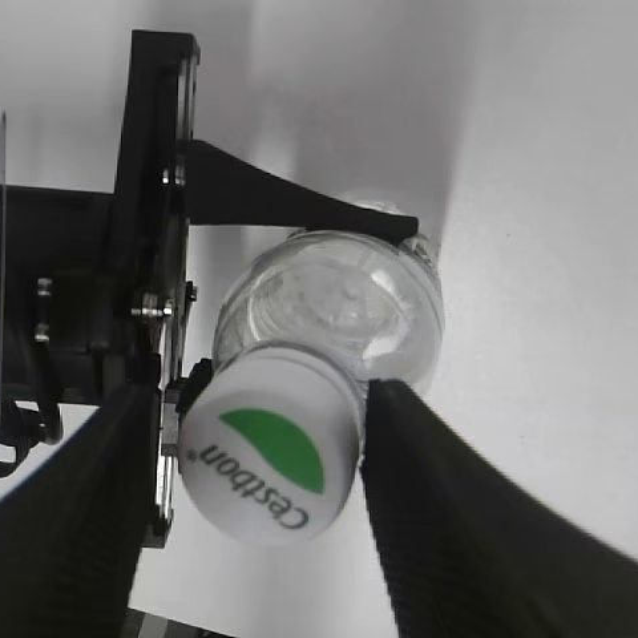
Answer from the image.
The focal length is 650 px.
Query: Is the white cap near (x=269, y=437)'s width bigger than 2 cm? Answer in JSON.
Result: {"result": true}
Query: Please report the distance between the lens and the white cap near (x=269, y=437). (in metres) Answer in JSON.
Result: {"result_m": 0.110}
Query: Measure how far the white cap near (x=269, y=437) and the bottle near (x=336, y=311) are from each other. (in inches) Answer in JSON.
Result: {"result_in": 2.3}
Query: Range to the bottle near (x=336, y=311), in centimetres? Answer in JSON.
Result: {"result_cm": 16.3}
